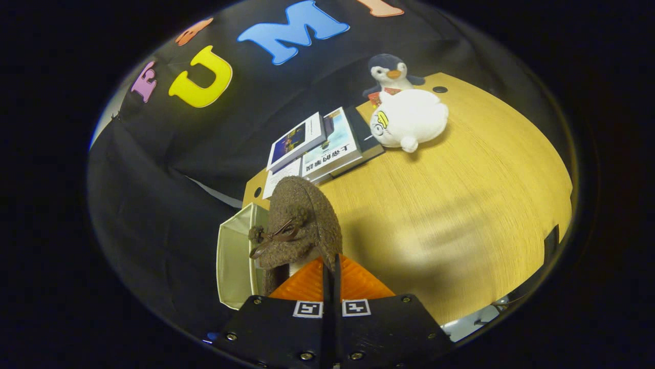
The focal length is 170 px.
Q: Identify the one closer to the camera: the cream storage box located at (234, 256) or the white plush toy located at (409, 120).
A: The white plush toy
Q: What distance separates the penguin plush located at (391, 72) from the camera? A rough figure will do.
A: 29cm
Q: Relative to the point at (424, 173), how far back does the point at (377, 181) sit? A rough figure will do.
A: 6cm
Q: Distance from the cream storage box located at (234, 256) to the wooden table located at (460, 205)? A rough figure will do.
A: 56cm
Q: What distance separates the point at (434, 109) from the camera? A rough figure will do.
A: 27cm
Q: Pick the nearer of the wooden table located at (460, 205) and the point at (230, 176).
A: The wooden table located at (460, 205)
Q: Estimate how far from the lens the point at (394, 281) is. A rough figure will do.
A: 26cm
